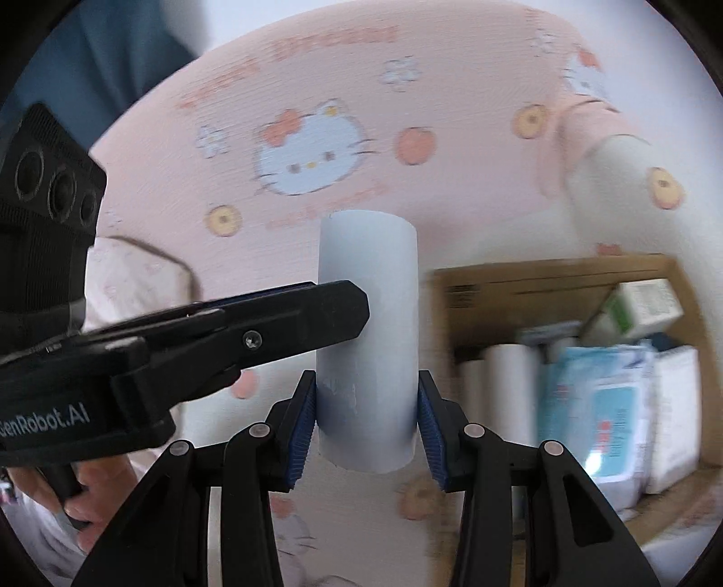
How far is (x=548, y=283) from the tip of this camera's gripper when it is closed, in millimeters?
195

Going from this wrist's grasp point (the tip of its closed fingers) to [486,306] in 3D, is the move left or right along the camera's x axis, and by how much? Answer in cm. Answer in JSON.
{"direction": "right", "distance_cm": 11.4}

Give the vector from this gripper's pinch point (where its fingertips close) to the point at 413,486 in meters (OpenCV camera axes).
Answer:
(0.064, 0.190, 0.155)

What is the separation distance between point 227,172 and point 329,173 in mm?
183

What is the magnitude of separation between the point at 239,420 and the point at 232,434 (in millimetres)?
28

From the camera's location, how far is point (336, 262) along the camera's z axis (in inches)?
4.33

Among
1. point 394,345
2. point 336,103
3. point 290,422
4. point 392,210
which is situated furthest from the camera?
point 392,210

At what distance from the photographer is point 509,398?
212mm

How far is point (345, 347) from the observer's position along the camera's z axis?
0.104 m

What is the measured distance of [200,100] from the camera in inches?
11.95

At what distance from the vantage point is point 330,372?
106mm

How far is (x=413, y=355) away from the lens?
111 millimetres

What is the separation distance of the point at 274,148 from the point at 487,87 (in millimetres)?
412

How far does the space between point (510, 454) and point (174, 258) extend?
62.2 centimetres

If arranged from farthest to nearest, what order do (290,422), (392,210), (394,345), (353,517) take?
(392,210)
(353,517)
(394,345)
(290,422)

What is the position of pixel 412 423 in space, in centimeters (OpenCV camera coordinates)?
(2.2, 5.0, 10.8)

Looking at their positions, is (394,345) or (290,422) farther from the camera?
(394,345)

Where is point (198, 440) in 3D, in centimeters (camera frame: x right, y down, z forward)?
(-27.8, 23.5, 37.6)

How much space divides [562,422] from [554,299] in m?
0.117

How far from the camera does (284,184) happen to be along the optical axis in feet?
1.468

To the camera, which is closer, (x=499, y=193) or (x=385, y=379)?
(x=385, y=379)

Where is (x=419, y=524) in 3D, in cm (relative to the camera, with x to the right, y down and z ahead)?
(7.2, 26.9, 25.2)

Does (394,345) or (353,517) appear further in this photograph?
(353,517)

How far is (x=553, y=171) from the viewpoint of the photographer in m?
0.358

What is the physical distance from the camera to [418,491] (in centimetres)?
27.9

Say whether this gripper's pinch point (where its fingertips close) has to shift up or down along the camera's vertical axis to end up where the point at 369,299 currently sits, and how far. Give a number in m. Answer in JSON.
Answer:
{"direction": "up", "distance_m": 0.038}

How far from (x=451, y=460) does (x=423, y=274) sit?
36.5 centimetres
